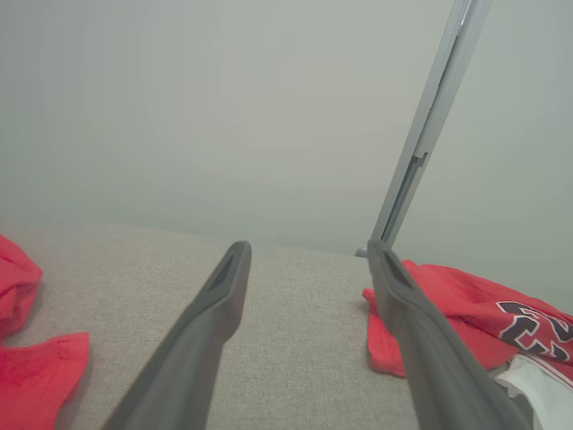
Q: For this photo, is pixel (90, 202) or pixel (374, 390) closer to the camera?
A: Pixel (374, 390)
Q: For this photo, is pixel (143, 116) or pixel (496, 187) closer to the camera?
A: Pixel (143, 116)
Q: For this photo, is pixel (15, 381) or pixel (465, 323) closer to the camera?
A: Pixel (15, 381)
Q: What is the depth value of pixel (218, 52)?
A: 21.1 in
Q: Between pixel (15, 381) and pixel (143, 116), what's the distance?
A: 19.7 in
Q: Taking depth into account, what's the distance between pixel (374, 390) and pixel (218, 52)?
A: 22.1 in
